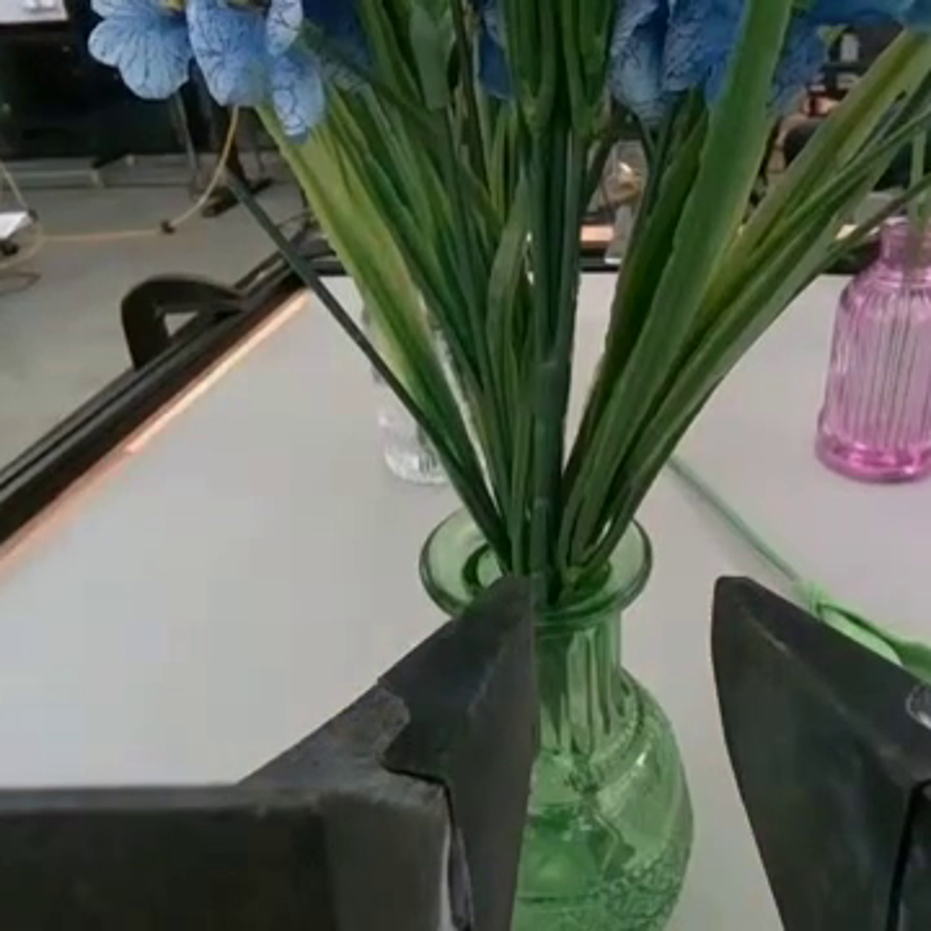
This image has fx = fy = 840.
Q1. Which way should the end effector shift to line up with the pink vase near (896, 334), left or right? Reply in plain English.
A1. My answer: right.

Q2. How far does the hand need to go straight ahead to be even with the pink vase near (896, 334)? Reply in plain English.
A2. Looks like 0.31 meters.

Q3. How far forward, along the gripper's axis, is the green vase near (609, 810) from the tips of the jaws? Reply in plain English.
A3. Still 0.06 meters.

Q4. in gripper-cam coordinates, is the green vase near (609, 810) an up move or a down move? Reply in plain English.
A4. Down from the camera's view.

